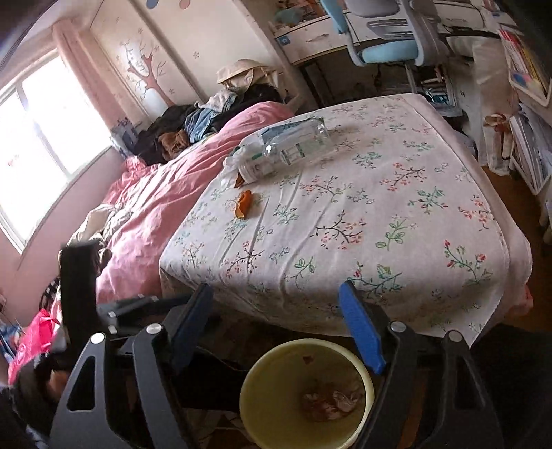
how far away is the white crumpled wrapper at pixel (231, 162) from the camera in this shot
(A) 34.0 cm
(B) 11.1 cm
(C) 19.4 cm
Answer: A
Estimate the camera's range to the pink duvet at pixel (165, 193).
(A) 49.5 cm
(B) 14.3 cm
(C) 7.7 cm
(D) 26.6 cm
Answer: A
Find the depth of the flowered sheet at pixel (396, 225).
(A) 17.5 cm
(B) 4.9 cm
(C) 33.3 cm
(D) 9.2 cm
Answer: A
